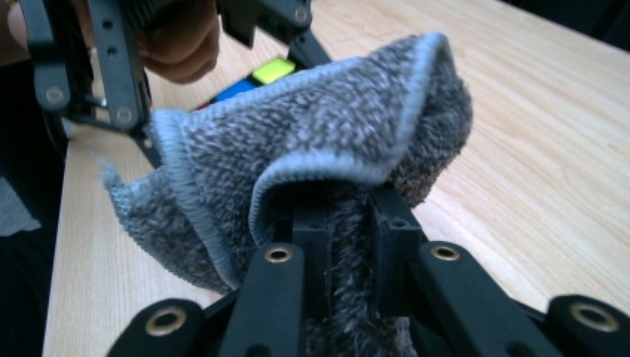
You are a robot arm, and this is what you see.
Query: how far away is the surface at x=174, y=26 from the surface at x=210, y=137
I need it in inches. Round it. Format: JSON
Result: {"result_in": 4}
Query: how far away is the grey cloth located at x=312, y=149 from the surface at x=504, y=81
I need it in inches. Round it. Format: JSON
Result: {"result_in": 14}
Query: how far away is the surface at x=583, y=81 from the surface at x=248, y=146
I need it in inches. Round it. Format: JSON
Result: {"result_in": 16}
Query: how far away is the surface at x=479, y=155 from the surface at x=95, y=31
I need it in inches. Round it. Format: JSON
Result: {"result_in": 10}
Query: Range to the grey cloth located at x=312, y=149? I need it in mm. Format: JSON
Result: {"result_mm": 76}
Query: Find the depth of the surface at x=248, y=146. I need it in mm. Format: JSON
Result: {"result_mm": 80}
